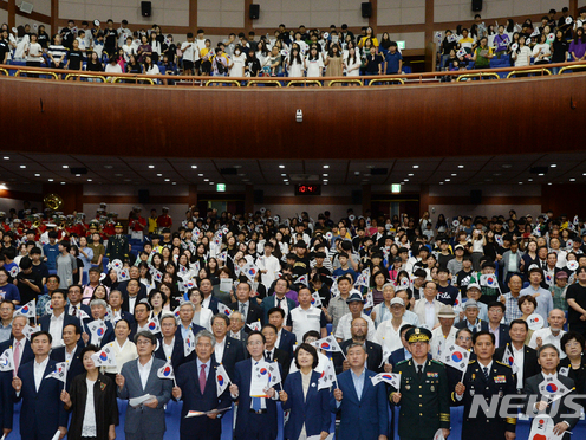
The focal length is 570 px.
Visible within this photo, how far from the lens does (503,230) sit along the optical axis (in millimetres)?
14618

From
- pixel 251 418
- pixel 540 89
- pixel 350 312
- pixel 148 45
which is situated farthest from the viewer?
pixel 148 45

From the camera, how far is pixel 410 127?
14532 millimetres

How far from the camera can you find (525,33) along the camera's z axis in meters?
15.9

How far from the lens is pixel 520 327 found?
5.60m

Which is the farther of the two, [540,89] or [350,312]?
[540,89]

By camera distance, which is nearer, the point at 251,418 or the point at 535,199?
the point at 251,418

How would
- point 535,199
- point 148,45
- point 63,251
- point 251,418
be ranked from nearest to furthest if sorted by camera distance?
point 251,418 → point 63,251 → point 148,45 → point 535,199

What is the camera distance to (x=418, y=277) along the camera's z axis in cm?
875

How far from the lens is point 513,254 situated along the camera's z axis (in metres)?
10.8

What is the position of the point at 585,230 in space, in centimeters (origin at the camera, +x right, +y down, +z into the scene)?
(690, 24, 1390)

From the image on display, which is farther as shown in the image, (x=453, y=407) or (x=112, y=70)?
(x=112, y=70)

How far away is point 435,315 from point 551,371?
93.0 inches

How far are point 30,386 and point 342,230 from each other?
30.6ft

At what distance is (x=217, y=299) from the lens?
7962mm

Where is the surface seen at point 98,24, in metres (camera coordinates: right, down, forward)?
(-6.53, -6.57, 19.06)

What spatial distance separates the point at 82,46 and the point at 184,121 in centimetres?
469

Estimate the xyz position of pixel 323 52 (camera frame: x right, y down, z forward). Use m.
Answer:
(0.85, -4.77, 16.46)

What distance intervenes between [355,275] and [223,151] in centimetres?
682

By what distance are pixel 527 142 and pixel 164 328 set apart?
11.4 metres

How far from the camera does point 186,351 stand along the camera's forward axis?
18.9 ft

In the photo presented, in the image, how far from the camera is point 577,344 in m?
5.57

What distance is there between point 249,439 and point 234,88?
10891mm
